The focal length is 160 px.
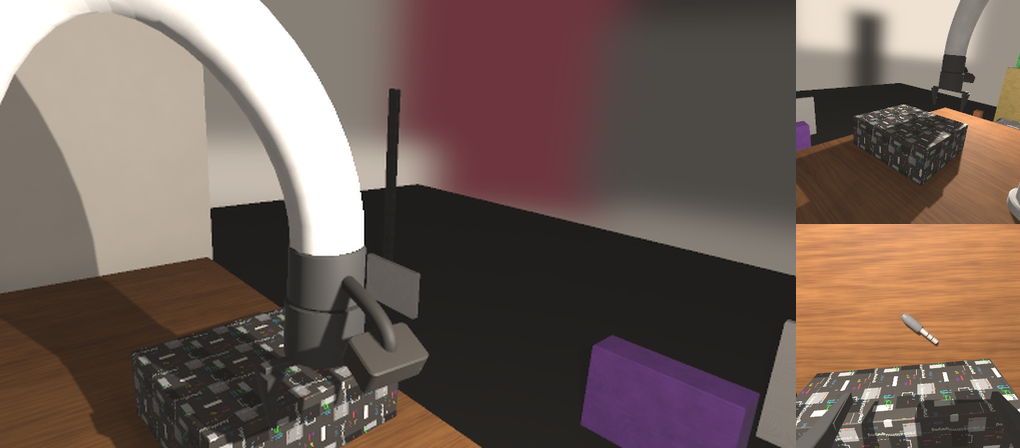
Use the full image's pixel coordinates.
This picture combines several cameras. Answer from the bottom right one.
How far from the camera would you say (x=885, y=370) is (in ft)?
0.737

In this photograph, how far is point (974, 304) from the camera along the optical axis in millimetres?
187

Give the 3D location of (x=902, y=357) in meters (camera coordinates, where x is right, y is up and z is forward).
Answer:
(-0.007, -0.030, 0.224)

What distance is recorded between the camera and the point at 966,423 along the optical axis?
150mm

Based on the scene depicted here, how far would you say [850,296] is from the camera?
192 mm

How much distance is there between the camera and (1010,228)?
0.154 meters

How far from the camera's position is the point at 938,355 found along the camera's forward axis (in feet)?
0.721

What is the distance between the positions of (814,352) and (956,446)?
20.9cm

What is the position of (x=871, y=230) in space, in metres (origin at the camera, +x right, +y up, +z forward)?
(-0.036, 0.105, 0.163)

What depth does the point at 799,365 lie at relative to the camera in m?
0.237

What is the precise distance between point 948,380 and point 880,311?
117mm

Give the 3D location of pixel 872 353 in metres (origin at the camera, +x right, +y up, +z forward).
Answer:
(-0.047, -0.024, 0.223)

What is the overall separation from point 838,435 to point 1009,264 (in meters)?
0.251

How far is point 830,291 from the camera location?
0.627ft

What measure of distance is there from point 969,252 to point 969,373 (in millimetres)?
139

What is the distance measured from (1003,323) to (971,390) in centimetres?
9.6

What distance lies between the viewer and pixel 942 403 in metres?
0.160
